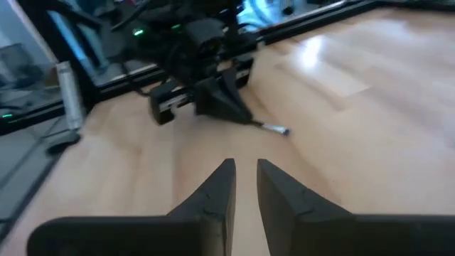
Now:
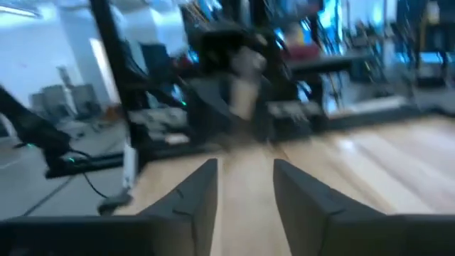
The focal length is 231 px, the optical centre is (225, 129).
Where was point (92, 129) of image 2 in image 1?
[39, 96]
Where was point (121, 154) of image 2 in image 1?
[63, 101]
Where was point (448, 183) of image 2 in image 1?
[377, 62]
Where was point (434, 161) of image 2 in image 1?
[368, 47]
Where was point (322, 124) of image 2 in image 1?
[269, 35]
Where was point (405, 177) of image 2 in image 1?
[342, 65]
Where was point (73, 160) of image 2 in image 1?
[8, 116]
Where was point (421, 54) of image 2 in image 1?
out of view
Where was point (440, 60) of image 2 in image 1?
out of view
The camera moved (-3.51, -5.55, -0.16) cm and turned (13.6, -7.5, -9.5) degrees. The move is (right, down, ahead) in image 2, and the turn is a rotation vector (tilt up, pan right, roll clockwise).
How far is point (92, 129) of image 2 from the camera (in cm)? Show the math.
In image 1: (39, 96)
Lens distortion: small
Corrected for the turn = (39, 96) rotated by (-13.6, 7.5, 9.5) degrees = (90, 127)
Parallax in x = 90 − 92 = -2 px, too small to triangulate
Depth by eye ≈ 421.0 cm
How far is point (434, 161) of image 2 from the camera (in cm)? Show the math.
In image 1: (368, 47)
Lens distortion: small
Corrected for the turn = (368, 47) rotated by (-13.6, 7.5, 9.5) degrees = (414, 128)
Parallax in y = 128 − 161 = -33 px
Pixels from centre = 128 − 129 = -1 px
Depth = (focal length × move down − pixels from centre × move ahead) ÷ parallax = (231 × (-5.55) − (-1) × (-0.16)) ÷ (-33) = (-1282.05 − 0.16) ÷ (-33) = -1282.21 ÷ (-33) = 38.9 cm
